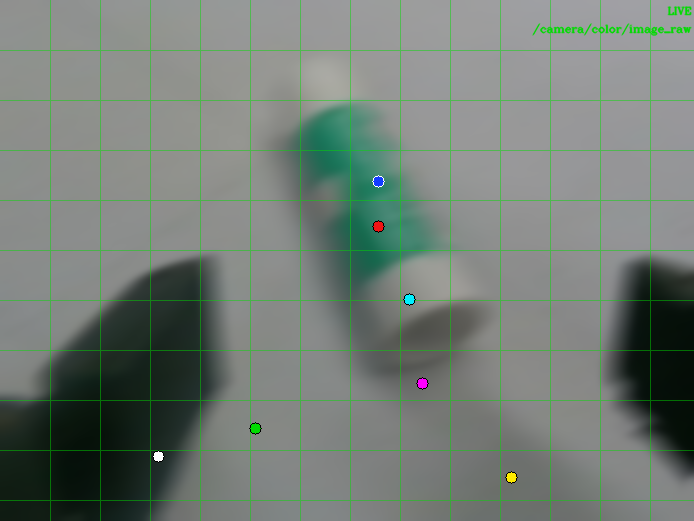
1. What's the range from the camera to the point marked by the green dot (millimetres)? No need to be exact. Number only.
132
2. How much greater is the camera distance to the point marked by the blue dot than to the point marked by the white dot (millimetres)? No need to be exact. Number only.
65
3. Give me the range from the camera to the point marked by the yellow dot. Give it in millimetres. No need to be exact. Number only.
123
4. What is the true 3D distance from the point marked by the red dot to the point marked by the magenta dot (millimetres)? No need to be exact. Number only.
39
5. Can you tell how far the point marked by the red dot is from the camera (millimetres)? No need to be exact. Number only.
135
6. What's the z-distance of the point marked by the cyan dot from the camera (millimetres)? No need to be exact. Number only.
123
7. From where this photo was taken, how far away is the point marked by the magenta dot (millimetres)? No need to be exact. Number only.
137
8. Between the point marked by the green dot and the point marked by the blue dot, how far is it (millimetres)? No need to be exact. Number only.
66
